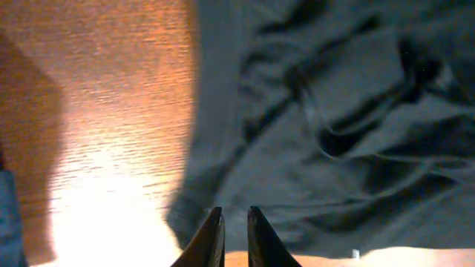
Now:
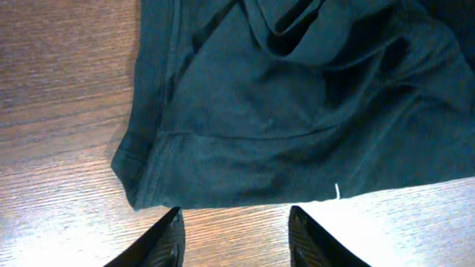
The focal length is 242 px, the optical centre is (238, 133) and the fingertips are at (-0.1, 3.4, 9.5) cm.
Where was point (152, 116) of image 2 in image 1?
[205, 188]
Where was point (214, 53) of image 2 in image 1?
[266, 145]
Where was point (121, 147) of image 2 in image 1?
[175, 209]
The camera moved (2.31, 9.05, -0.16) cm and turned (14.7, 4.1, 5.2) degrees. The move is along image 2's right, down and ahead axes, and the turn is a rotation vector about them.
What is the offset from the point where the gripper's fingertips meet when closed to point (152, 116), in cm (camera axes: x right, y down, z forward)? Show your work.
Match in image 1: (205, 188)
Lens distortion: small
Corrected for the turn = (205, 188) rotated by (-14.7, -4.1, -5.2) degrees = (192, 264)
Shift in y = 264 - 116 = 148 px
Pixels from centre = 264 - 133 = 131 px
Depth = (focal length × move down - pixels from centre × move ahead) / shift = (242 × 9.05 - 131 × (-0.16)) / 148 = (2190.1 - (-20.96)) / 148 = 2211.06 / 148 = 14.9 cm
Right of the camera = (x - centre x) × depth / focal length = (152 - 238) × 14.9 / 242 = -5.3 cm
Down from the camera = (y - centre y) × depth / focal length = (116 - 133) × 14.9 / 242 = -1.0 cm
From the fingertips = (right, down, depth) - fingertips = (-5.3, -1.0, 14.9) - (-0.1, 3.4, 9.5) = (-5.2, -4.4, 5.4) cm
Between the fingers? no
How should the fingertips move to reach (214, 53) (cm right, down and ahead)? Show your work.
Match in image 1: (266, 145)
Lens distortion: small
Corrected for the turn = (266, 145) rotated by (-14.7, -4.1, -5.2) degrees = (253, 207)
Shift in y = 207 - 53 = 154 px
Pixels from centre = 207 - 133 = 74 px
Depth = (focal length × move down - pixels from centre × move ahead) / shift = (242 × 9.05 - 74 × (-0.16)) / 154 = (2190.1 - (-11.84)) / 154 = 2201.94 / 154 = 14.3 cm
Right of the camera = (x - centre x) × depth / focal length = (214 - 238) × 14.3 / 242 = -1.4 cm
Down from the camera = (y - centre y) × depth / focal length = (53 - 133) × 14.3 / 242 = -4.7 cm
From the fingertips = (right, down, depth) - fingertips = (-1.4, -4.7, 14.3) - (-0.1, 3.4, 9.5) = (-1.3, -8.1, 4.8) cm
Between the fingers? no
